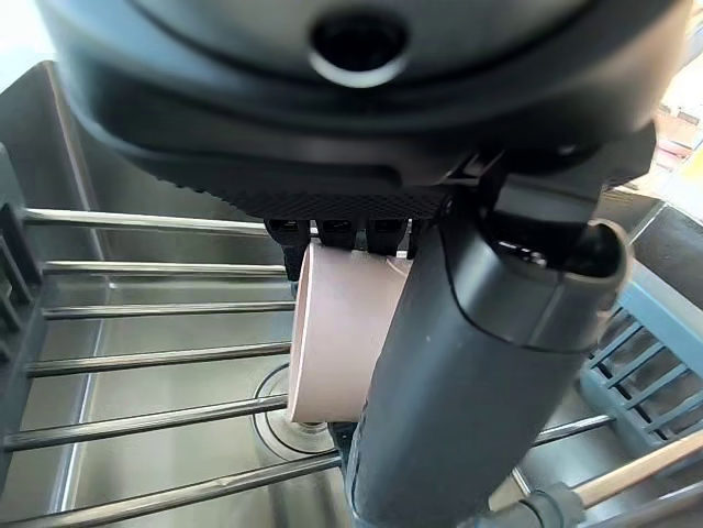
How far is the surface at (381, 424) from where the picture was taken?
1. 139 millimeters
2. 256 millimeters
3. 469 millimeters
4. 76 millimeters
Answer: 4.
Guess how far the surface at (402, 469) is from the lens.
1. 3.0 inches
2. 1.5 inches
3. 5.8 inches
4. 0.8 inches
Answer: 1.
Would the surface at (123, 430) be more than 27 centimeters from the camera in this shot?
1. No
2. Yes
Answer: 1.
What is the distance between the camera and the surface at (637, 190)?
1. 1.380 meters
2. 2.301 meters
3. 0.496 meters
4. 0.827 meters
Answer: 3.
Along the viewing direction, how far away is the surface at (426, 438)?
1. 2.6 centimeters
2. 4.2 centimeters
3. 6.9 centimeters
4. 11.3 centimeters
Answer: 3.
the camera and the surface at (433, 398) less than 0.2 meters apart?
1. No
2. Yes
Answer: 2.
